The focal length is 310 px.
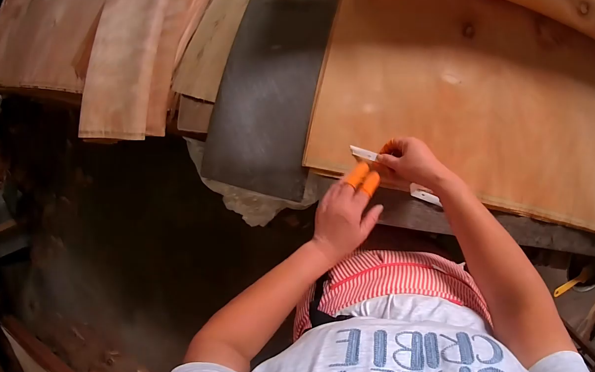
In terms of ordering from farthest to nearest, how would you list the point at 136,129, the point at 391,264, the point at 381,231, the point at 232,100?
the point at 381,231, the point at 136,129, the point at 232,100, the point at 391,264

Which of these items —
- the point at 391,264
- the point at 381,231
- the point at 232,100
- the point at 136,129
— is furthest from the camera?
the point at 381,231

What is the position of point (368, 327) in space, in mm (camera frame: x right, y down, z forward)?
(57, 120, 235)

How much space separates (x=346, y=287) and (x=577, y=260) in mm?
648

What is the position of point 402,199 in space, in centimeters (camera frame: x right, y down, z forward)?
(17.7, 2.2, 49.5)

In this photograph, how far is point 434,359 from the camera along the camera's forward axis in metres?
0.191

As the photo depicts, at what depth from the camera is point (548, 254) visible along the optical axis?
23.51 inches

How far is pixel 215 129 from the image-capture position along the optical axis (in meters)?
0.567

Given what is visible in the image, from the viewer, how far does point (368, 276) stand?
0.410m

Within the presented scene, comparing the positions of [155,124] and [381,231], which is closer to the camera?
[155,124]

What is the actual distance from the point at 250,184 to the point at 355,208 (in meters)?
0.214

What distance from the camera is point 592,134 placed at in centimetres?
38.8

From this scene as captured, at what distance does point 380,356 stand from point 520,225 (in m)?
0.452

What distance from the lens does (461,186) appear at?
36.1cm

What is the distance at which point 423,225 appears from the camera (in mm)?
496

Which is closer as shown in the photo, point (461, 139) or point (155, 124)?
point (461, 139)

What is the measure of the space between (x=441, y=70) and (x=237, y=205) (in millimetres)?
927

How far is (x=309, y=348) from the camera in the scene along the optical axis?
9.21 inches

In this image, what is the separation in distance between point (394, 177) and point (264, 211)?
80.3 cm

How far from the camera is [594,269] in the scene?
490 millimetres

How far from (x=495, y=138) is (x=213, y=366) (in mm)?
536

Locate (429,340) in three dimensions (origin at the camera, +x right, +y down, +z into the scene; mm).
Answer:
(105, 128, 211)

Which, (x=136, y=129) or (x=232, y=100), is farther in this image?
(x=136, y=129)
